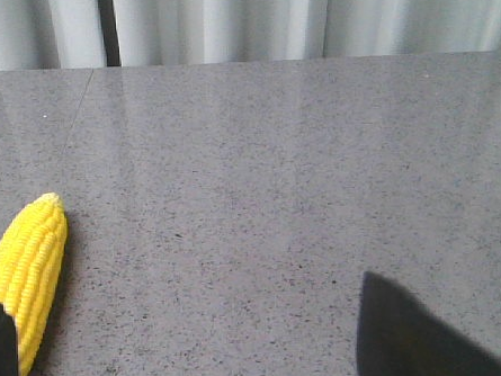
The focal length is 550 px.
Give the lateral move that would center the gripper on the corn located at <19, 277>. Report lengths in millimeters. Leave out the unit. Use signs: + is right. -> -107
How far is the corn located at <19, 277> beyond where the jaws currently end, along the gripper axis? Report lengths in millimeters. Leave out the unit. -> 213
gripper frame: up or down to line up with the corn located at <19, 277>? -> down
